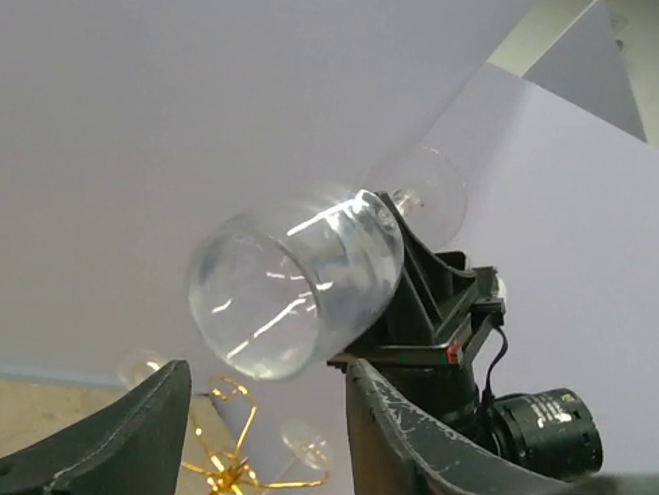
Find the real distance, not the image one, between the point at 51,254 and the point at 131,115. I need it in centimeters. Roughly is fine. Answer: Looks like 24 cm.
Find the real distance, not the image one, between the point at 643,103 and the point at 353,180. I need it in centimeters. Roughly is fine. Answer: Looks like 156 cm.
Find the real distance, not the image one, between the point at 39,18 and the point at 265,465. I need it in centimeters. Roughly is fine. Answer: Looks like 87 cm.
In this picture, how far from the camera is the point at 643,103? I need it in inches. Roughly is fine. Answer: 81 in, roughly.
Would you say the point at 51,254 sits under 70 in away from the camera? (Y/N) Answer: Y.
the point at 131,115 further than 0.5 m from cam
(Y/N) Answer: Y.
